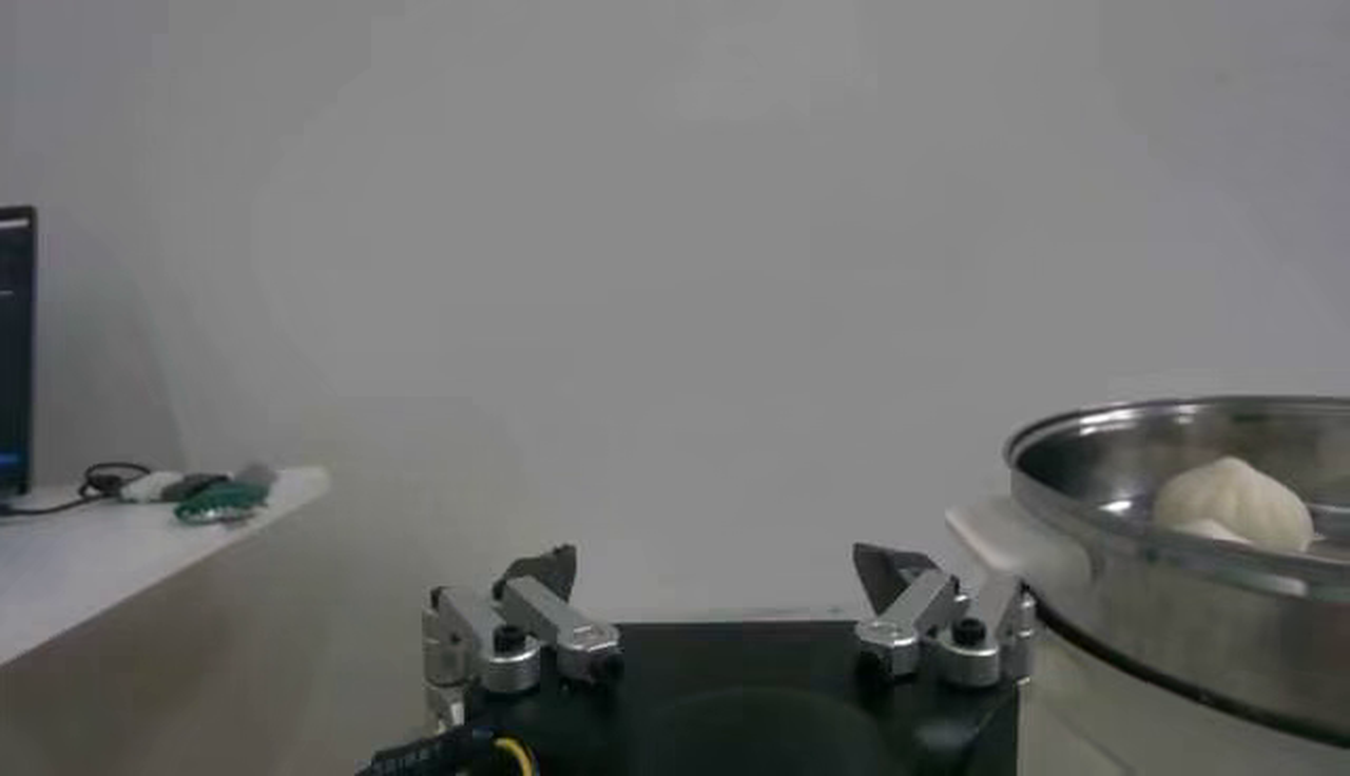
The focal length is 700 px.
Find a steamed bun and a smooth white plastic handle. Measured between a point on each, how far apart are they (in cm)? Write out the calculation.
Steamed bun: pixel (1226, 494), depth ~ 40.7 cm
Smooth white plastic handle: pixel (1019, 549), depth ~ 34.5 cm
Gap across the image ~ 15.5 cm
Depth gap = 40.7 - 34.5 = 6.2 cm
Straight-line distance = sqrt(gap across the image**2 + depth gap**2) = sqrt(15.5**2 + 6.2**2) = 16.7 cm
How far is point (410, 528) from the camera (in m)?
0.728
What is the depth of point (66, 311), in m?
0.728
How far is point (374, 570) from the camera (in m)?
0.740
